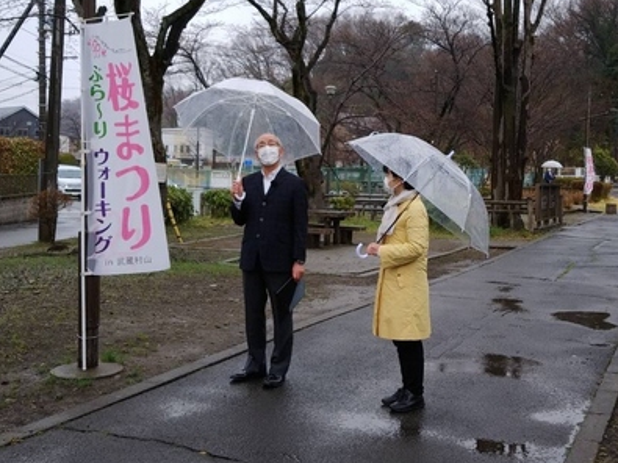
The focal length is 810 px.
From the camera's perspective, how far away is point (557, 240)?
20403mm

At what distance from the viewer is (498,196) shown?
24.3 m

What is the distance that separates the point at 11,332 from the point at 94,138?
2.82 meters

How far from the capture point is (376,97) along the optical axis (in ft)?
112

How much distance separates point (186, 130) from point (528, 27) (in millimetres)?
17719

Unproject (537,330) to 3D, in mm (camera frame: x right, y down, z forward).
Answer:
(2469, 1072, 8649)

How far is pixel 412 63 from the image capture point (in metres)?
40.9

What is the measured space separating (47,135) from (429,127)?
18193 mm

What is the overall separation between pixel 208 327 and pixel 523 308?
158 inches

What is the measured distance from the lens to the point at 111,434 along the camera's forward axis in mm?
5173

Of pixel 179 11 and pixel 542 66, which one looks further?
pixel 542 66

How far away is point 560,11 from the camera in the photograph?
54.8 m

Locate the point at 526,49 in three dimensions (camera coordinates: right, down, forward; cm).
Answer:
(662, -554, 2392)

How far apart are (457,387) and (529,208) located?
16.6m

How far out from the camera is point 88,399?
5864 mm

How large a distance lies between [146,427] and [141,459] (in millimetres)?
548

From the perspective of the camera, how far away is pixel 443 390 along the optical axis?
6255mm

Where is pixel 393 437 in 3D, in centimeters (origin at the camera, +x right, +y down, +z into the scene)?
(54, 130, 515)

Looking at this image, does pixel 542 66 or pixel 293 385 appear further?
pixel 542 66

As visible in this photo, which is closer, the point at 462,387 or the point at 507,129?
the point at 462,387

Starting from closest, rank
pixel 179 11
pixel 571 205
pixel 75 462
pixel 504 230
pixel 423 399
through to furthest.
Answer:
pixel 75 462, pixel 423 399, pixel 179 11, pixel 504 230, pixel 571 205

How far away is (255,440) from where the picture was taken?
5075 millimetres

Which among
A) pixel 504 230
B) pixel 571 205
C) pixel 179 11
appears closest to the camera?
pixel 179 11
